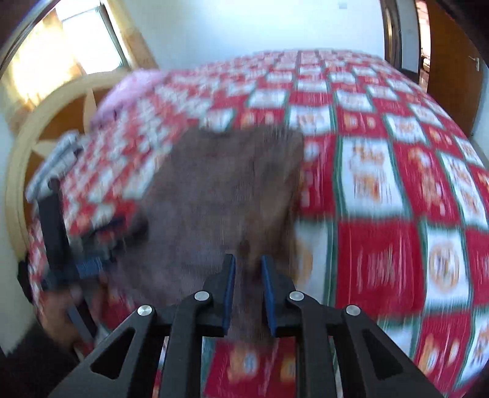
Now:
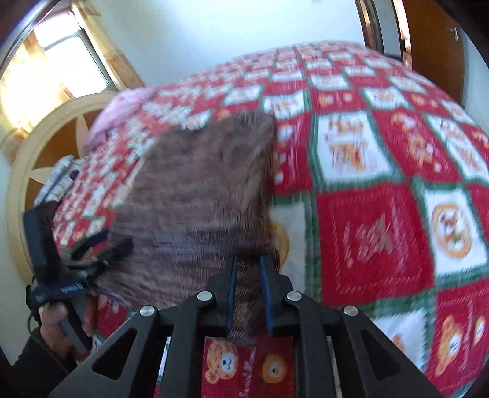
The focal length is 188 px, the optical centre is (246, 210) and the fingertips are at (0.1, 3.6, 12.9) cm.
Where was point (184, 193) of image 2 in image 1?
[209, 198]
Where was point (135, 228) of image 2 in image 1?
[156, 225]
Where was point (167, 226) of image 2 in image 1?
[190, 229]
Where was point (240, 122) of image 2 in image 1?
[270, 135]
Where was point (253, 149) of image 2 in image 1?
[284, 166]
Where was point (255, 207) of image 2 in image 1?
[280, 223]
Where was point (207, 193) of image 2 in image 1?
[233, 202]
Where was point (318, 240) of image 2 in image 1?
[336, 264]
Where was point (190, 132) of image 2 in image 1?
[216, 135]
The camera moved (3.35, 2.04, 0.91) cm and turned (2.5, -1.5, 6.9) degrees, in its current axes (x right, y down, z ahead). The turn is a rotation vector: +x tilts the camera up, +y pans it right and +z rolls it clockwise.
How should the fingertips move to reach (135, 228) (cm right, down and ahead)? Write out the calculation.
In image 1: (156, 225)
Lens distortion: too large to triangulate
Depth by eye ≈ 17.7 cm
Right of the camera ≈ -11.9 cm
Down from the camera ≈ 1.9 cm
Offset = (right, down, depth) - fingertips = (-11.9, 1.9, 17.7) - (0.1, 3.6, 12.9) = (-12.0, -1.7, 4.8) cm
Between the fingers? no
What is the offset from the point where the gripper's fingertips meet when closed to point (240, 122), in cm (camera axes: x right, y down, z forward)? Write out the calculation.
In image 1: (270, 135)
Lens distortion: too large to triangulate
Depth by eye ≈ 22.6 cm
Right of the camera ≈ -0.8 cm
Down from the camera ≈ -11.4 cm
Offset = (right, down, depth) - fingertips = (-0.8, -11.4, 22.6) - (0.1, 3.6, 12.9) = (-0.9, -15.0, 9.7) cm
Between the fingers? no
